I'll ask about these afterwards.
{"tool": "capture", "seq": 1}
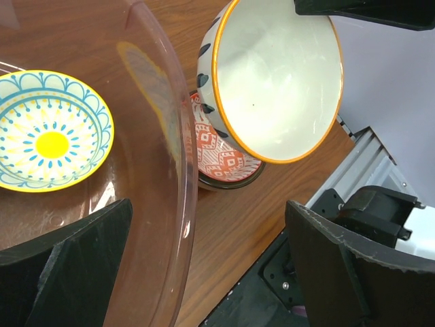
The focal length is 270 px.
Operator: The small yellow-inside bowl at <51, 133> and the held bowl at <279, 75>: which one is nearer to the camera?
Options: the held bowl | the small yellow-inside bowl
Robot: the held bowl
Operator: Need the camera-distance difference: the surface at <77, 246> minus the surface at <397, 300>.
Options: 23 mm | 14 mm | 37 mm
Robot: 37 mm
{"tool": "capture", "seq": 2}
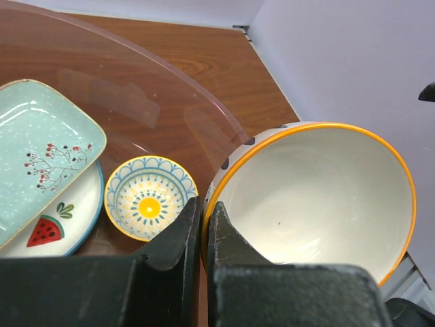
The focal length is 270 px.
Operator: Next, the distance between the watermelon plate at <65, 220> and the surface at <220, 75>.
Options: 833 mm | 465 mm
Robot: 465 mm
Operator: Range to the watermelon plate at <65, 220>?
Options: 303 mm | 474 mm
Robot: 303 mm
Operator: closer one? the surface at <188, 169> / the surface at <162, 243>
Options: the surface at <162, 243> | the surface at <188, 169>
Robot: the surface at <162, 243>
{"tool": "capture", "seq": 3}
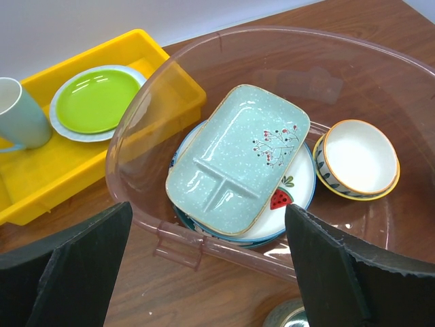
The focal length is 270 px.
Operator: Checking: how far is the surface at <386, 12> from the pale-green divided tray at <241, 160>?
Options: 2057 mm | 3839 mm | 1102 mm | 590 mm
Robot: 590 mm
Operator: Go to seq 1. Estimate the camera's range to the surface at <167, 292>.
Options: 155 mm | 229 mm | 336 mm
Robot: 155 mm
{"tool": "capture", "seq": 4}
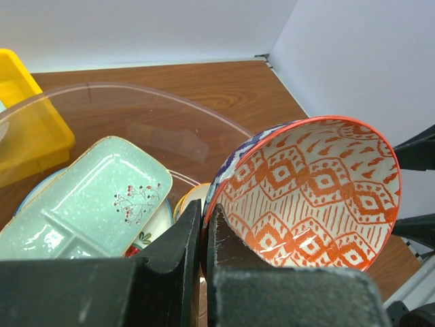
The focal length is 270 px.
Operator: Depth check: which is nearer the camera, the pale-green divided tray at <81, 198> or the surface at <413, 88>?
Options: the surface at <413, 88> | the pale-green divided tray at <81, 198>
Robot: the pale-green divided tray at <81, 198>
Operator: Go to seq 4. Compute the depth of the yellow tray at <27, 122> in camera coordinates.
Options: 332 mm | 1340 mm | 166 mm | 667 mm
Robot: 332 mm
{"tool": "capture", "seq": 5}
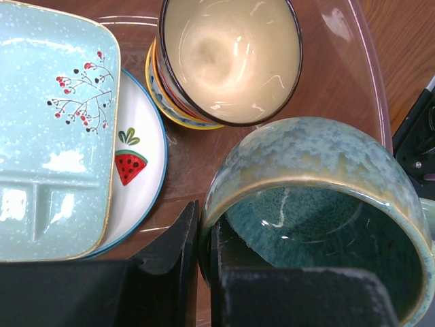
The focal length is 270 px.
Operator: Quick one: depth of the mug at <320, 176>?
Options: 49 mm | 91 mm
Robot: 91 mm
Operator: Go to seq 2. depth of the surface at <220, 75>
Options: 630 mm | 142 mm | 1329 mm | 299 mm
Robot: 630 mm
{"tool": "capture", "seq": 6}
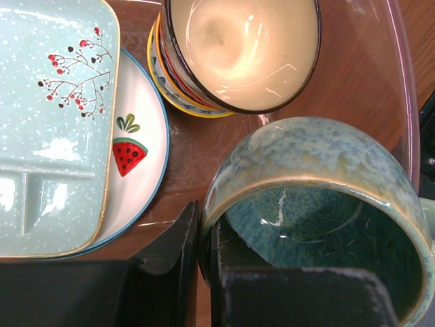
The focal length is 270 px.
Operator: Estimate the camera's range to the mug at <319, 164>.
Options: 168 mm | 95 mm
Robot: 95 mm
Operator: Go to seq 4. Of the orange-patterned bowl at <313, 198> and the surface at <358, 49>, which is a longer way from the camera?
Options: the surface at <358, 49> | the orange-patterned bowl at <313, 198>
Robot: the surface at <358, 49>
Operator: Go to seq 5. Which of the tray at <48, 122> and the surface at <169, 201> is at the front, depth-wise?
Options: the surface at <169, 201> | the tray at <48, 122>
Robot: the tray at <48, 122>
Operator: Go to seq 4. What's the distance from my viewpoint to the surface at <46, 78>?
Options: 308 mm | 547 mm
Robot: 547 mm
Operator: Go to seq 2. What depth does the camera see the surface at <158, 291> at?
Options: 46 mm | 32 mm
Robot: 46 mm
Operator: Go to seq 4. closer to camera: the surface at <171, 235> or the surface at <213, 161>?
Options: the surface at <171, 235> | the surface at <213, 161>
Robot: the surface at <171, 235>
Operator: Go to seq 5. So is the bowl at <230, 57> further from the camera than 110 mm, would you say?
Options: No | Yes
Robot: Yes
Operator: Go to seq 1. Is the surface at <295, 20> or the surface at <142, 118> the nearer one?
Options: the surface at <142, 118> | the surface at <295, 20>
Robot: the surface at <295, 20>
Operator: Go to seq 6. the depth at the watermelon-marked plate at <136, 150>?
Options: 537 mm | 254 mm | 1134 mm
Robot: 254 mm
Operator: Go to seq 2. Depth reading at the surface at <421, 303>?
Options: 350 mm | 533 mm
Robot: 533 mm
